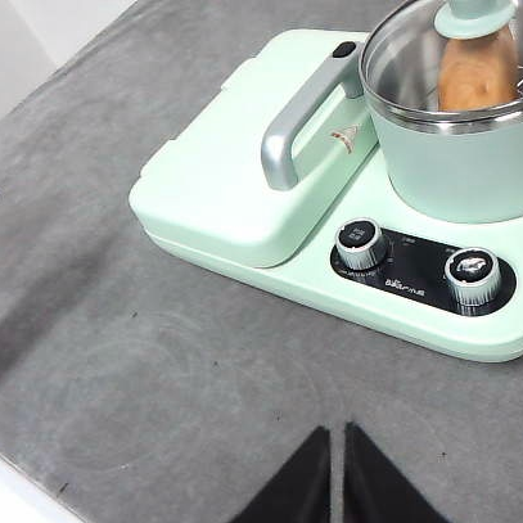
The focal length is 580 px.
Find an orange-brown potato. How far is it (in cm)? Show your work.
Location: (479, 67)
Opposite edges: (439, 73), (517, 64)
Apparent size = √((517 - 439)² + (73 - 64)²) = 79 px
Real size ≈ 5.0 cm
Distance = focal length · real size / apparent size = 580 · 5.0 / 79 = 36.7 cm
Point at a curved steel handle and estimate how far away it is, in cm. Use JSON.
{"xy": [339, 70], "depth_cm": 43.4}
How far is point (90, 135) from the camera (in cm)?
74.2
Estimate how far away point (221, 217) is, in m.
0.437
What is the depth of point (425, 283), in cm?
38.5
